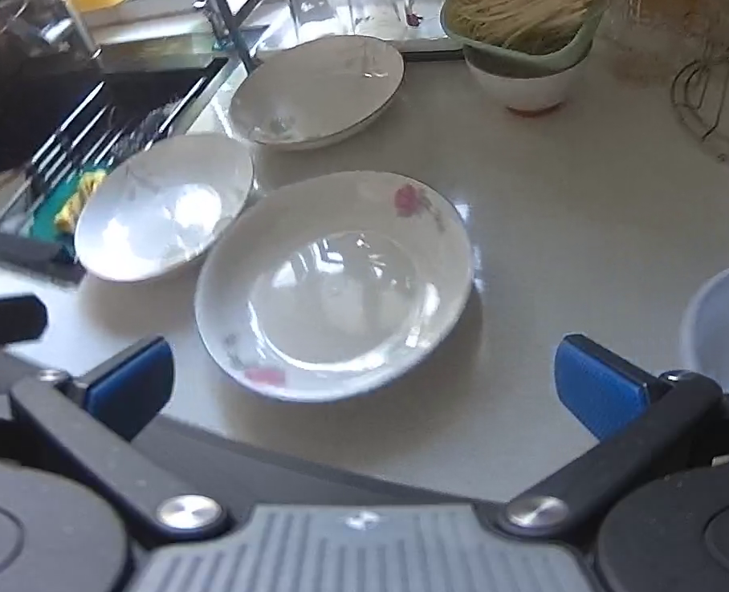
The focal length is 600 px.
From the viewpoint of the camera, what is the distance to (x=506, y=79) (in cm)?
45.2

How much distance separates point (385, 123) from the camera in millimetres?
553

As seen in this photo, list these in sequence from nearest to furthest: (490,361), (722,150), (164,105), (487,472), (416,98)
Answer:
(487,472)
(490,361)
(722,150)
(416,98)
(164,105)

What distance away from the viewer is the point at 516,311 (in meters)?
0.40

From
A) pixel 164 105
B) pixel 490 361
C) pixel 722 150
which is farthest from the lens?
pixel 164 105

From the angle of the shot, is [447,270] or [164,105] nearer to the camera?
[447,270]

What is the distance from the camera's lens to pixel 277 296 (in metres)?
0.45

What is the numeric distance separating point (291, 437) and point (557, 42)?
356mm

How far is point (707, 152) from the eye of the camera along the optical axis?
1.421 feet

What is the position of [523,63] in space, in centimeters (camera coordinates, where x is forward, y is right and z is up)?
(43.5, 12.8, 18.2)

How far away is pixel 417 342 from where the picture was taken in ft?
1.25

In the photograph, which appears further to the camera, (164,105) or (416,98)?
(164,105)

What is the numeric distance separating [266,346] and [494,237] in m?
0.19

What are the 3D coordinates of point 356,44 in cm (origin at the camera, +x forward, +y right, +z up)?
(60.1, -0.8, 27.0)

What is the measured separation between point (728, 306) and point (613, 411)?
0.28 m

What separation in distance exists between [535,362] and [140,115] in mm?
716

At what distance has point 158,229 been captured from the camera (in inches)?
21.25

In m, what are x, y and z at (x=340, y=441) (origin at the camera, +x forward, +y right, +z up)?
(0.375, -0.015, -0.094)

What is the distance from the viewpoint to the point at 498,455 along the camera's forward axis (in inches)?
13.55

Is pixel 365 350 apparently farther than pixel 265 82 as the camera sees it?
No

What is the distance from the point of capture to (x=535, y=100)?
18.62 inches

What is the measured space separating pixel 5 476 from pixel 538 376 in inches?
13.57

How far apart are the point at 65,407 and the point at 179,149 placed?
526mm
